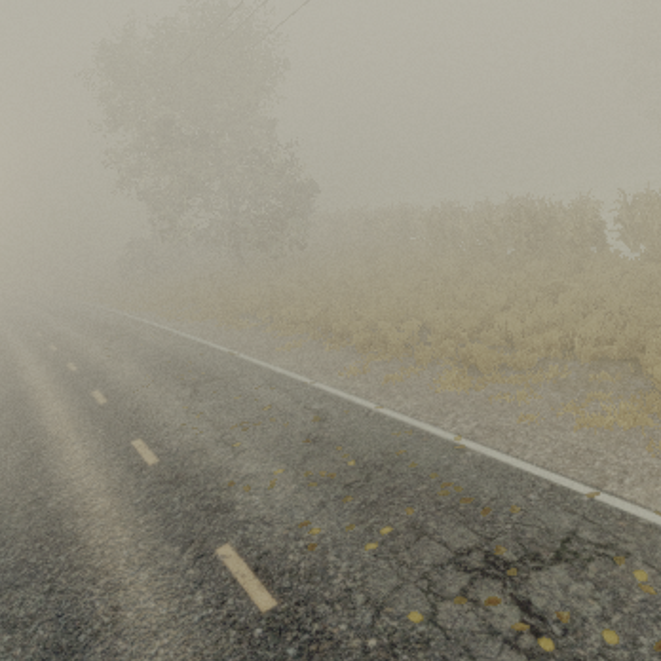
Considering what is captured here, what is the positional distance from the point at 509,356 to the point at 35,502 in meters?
8.77

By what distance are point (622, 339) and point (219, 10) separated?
25366mm

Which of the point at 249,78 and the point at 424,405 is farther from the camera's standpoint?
the point at 249,78

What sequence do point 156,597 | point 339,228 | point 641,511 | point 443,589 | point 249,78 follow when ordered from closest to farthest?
point 443,589 < point 641,511 < point 156,597 < point 249,78 < point 339,228

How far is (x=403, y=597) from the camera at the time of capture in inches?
250

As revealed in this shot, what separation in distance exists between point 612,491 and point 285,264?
85.9ft

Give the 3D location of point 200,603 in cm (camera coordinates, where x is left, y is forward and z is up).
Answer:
(141, 708, -288)

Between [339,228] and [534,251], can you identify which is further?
[339,228]

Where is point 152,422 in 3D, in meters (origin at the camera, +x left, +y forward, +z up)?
(3.68, 13.04, -1.81)

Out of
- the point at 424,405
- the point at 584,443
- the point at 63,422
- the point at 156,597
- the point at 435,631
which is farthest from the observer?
the point at 63,422

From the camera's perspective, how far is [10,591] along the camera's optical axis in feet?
27.6

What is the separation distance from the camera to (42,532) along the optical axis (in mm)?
9678

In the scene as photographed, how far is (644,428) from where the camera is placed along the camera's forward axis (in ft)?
28.3

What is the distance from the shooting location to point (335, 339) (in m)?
16.2

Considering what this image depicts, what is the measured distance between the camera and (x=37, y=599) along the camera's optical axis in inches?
317

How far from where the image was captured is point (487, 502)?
24.8 ft

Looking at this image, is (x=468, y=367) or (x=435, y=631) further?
(x=468, y=367)

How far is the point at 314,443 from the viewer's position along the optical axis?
10.2 m

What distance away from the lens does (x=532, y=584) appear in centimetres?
612

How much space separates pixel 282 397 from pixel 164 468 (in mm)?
2879

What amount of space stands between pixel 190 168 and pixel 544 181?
1141 inches

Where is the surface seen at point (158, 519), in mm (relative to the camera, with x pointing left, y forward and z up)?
(2425, 9072, -2587)
